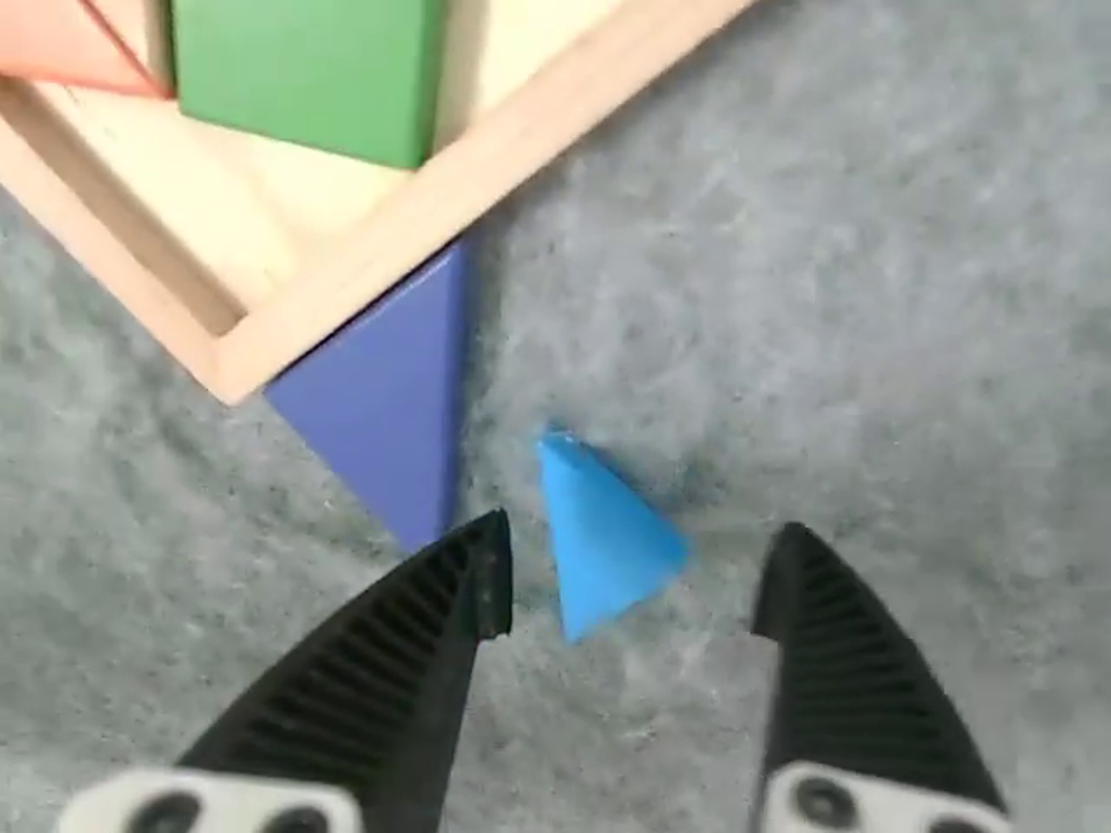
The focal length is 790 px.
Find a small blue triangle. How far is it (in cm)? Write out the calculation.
Pixel: (618, 550)
Endpoints: (551, 537), (666, 520)
Size in pixels = sqrt((666 - 551)^2 + (537 - 520)^2) = 116 px
Physical size ≈ 2.1 cm
Depth = focal length * physical size / size in pixels = 790 * 2.1 / 116 = 14.3 cm
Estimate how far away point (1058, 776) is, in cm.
16.8
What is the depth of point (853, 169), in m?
0.115
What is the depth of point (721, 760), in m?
0.181
